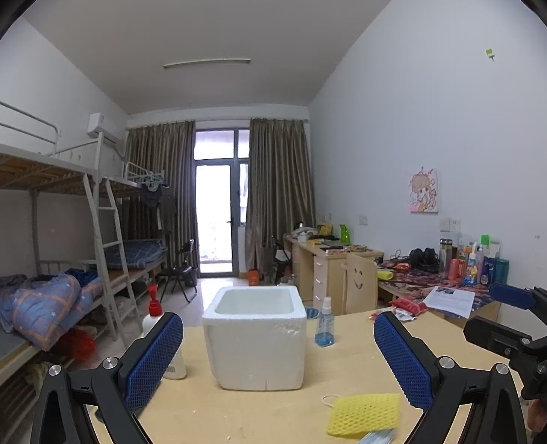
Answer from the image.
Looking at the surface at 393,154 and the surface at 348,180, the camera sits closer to the surface at 393,154.
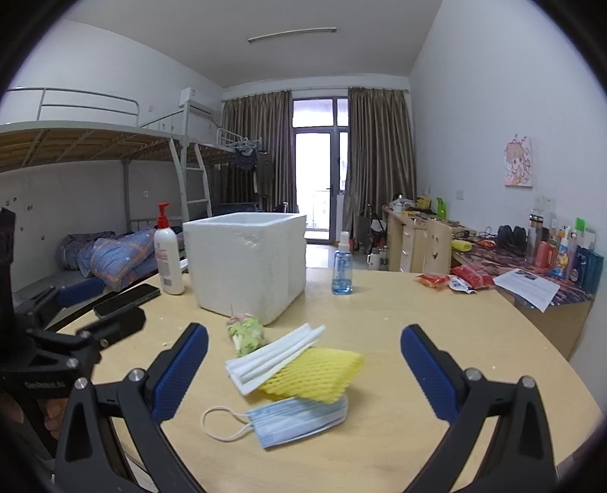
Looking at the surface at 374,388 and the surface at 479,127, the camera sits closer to the surface at 374,388.
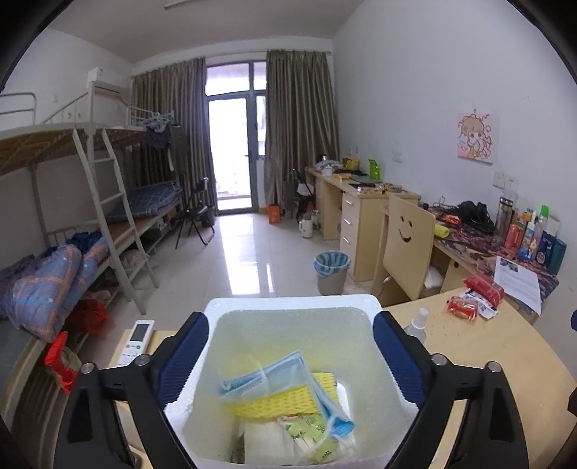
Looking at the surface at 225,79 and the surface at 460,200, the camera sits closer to the surface at 460,200.
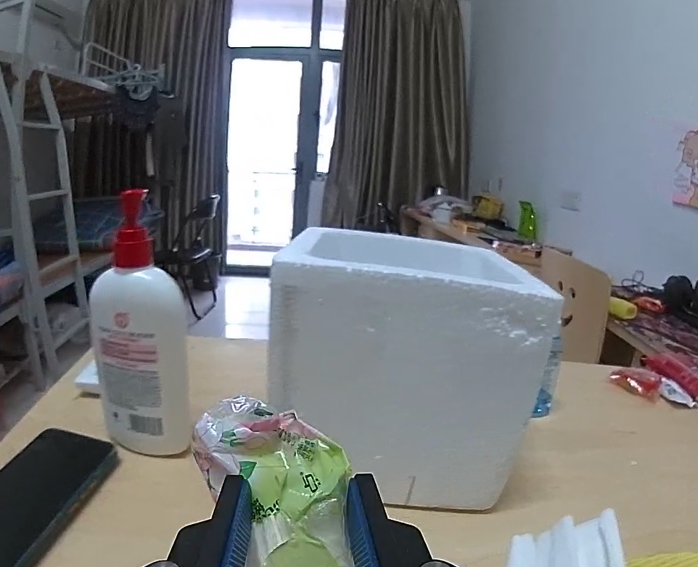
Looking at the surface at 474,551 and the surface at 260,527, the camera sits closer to the surface at 260,527.
